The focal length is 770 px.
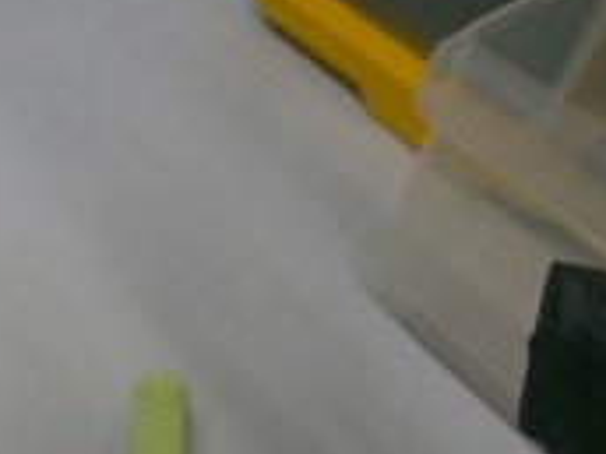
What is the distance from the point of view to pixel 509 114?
0.538ft

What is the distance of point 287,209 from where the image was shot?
10.82 inches

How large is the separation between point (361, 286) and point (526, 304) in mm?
72

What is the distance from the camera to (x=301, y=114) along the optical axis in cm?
31.0

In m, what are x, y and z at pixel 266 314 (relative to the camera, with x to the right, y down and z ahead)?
(-0.012, 0.028, 0.243)

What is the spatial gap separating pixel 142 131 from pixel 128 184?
0.029 metres

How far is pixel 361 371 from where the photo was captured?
23.6 centimetres

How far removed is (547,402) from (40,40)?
0.277m

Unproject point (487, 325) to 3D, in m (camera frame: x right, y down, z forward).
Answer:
(0.045, 0.025, 0.208)

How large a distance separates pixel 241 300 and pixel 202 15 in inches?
6.09

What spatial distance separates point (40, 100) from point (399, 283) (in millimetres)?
157

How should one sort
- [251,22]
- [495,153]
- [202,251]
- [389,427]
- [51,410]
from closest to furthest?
[495,153]
[51,410]
[389,427]
[202,251]
[251,22]

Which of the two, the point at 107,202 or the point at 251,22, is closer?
the point at 107,202

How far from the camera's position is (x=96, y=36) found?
1.051 feet

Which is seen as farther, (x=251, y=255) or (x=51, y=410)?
(x=251, y=255)

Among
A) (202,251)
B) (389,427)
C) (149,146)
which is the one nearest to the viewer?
(389,427)

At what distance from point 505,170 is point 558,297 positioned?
3.16 inches

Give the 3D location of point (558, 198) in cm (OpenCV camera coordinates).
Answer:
(4.8, -0.5, 16.3)

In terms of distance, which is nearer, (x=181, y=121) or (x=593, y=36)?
(x=593, y=36)

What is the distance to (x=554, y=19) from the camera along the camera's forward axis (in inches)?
8.04

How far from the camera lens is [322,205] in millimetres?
279

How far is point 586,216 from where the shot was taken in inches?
6.30

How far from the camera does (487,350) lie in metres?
0.213
